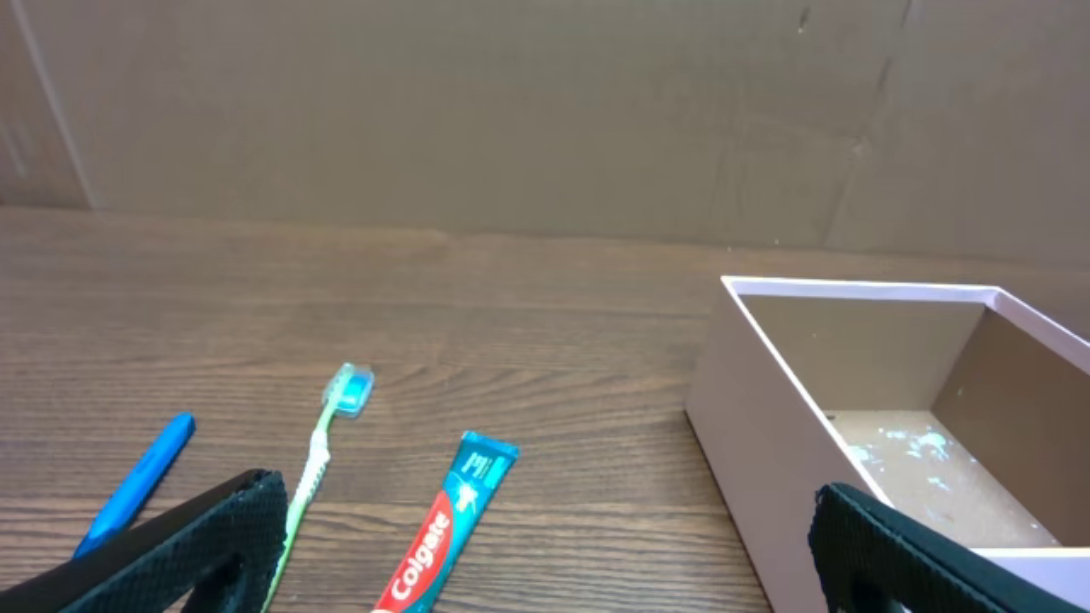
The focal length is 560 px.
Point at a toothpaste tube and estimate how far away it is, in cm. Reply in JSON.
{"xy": [486, 457], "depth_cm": 31.5}
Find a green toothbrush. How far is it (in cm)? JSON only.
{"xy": [349, 385], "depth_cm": 35.8}
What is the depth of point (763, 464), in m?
0.26
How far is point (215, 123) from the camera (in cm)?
54.3
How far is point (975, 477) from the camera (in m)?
0.34
